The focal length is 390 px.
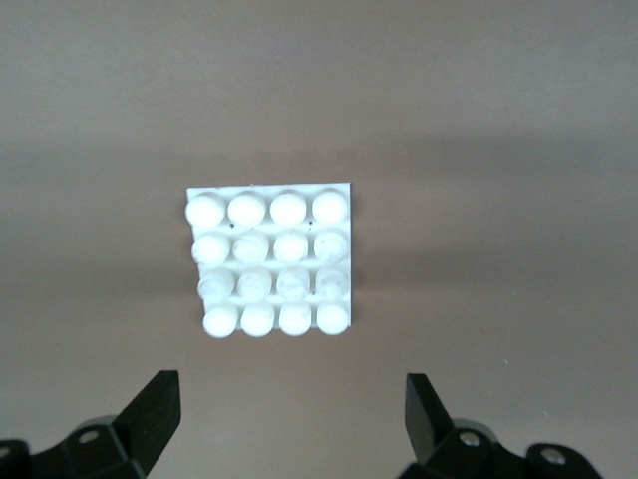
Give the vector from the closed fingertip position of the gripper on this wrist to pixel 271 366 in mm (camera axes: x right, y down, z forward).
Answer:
(-36, 58, 196)

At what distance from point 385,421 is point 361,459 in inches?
2.14

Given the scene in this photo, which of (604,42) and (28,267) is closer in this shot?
(604,42)

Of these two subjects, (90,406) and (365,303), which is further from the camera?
(90,406)

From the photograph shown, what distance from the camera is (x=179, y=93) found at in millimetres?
281

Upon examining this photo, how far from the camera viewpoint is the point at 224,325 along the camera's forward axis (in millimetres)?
323

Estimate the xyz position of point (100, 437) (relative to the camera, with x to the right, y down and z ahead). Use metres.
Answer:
(-0.061, 0.054, 0.105)

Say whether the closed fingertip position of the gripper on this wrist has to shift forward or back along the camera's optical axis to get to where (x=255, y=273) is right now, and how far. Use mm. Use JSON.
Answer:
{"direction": "forward", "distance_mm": 148}

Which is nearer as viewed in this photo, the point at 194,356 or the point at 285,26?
the point at 285,26

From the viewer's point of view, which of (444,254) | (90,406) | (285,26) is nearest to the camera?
(285,26)

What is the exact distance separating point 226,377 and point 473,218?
0.866 ft

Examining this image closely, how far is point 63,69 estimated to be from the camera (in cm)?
27.4

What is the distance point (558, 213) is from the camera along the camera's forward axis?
0.311 meters

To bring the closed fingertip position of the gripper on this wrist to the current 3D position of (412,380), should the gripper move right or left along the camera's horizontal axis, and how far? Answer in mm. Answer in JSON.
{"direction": "right", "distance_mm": 44}

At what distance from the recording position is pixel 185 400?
0.371 meters

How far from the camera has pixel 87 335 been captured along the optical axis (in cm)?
34.7

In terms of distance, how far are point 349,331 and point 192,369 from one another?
15.1cm

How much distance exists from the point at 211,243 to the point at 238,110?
0.103 metres

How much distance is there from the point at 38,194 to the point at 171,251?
0.112 m

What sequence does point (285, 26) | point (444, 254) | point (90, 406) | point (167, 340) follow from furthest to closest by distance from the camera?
1. point (90, 406)
2. point (167, 340)
3. point (444, 254)
4. point (285, 26)

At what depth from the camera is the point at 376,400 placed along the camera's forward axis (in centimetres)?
37.2

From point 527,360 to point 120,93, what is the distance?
413 millimetres

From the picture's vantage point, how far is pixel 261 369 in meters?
0.361

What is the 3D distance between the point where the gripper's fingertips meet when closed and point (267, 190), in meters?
0.174

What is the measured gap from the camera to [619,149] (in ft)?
0.967

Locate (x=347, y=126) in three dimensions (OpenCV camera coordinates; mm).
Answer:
(19, -86, 289)

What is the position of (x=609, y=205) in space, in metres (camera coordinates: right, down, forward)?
(0.233, -0.029, 0.309)
